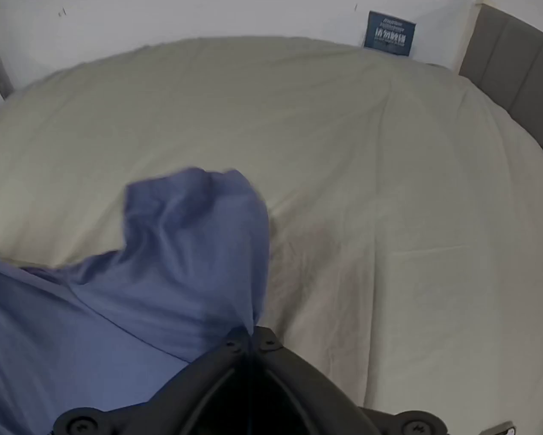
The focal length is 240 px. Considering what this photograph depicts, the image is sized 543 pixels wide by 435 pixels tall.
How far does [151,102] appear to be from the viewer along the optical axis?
392 mm

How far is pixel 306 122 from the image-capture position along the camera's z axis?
32.4 cm

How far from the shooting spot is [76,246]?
0.715ft

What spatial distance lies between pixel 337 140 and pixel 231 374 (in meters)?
0.294

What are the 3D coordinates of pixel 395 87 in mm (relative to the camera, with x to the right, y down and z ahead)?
(251, -260, 406)

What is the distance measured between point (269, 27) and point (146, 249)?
2.785 ft

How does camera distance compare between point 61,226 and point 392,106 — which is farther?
point 392,106

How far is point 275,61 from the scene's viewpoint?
0.483m

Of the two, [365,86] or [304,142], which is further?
[365,86]

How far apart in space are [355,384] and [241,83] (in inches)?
18.74

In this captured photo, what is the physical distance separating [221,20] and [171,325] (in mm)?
920

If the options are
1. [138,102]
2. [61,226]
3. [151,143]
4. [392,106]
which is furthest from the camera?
[138,102]

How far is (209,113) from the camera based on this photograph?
34.7 centimetres

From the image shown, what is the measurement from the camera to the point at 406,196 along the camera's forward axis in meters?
0.248

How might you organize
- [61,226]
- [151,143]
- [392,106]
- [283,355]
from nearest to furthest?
[283,355] → [61,226] → [151,143] → [392,106]

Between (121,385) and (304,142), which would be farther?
(304,142)

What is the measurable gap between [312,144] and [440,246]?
191 millimetres

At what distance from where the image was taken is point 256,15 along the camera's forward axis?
0.641m

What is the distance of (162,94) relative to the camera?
0.408 metres

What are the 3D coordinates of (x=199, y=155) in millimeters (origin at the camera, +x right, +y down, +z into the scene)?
(-90, -79, 290)

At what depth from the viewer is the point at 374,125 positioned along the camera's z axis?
0.322 m

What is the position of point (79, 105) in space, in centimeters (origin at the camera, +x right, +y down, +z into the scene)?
(-47.7, -29.2, 44.1)

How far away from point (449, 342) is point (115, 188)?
40.1cm
